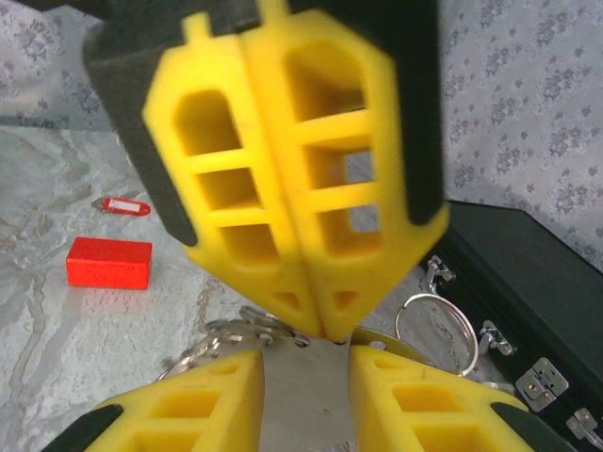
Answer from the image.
Query: Is the separation between the red-tagged key at [122, 205] and the tool tip below 80 cm?
Result: yes
